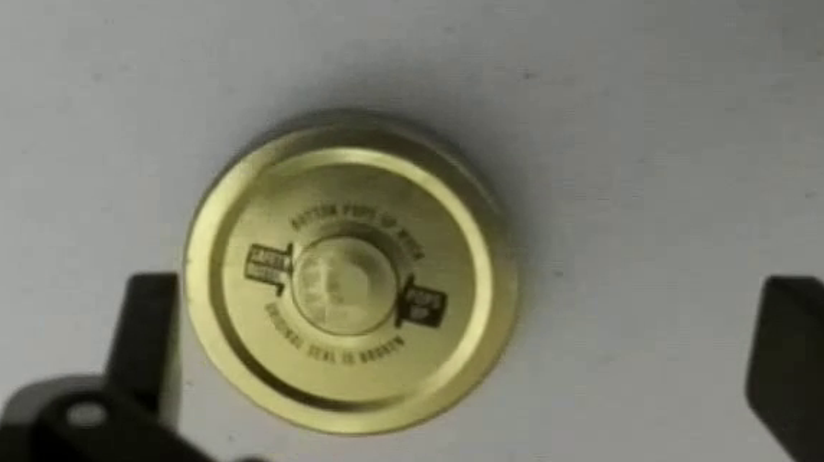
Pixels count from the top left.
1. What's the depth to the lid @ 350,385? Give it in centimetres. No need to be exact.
about 21 centimetres
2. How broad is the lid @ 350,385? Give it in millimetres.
about 64 millimetres
